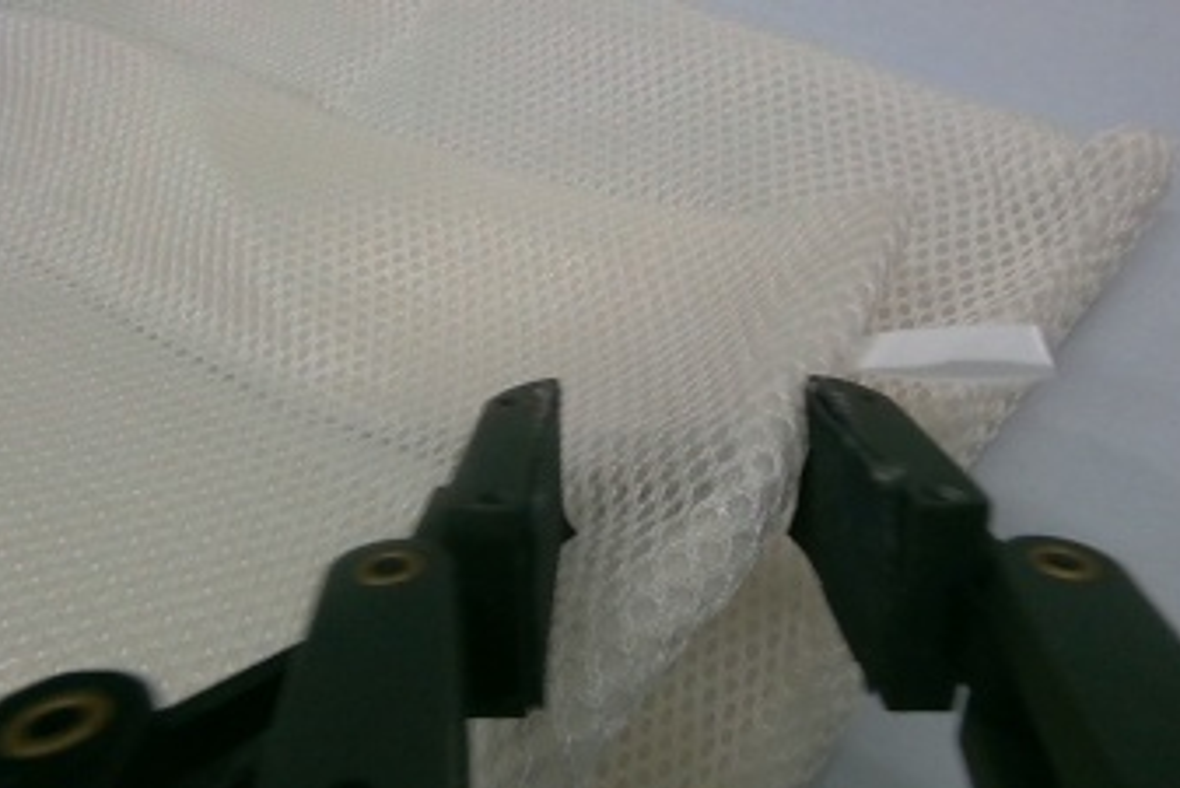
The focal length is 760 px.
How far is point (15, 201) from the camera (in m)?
0.208
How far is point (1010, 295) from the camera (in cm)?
14.3
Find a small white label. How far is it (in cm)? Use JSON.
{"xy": [982, 351], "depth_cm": 12.3}
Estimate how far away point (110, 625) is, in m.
0.135
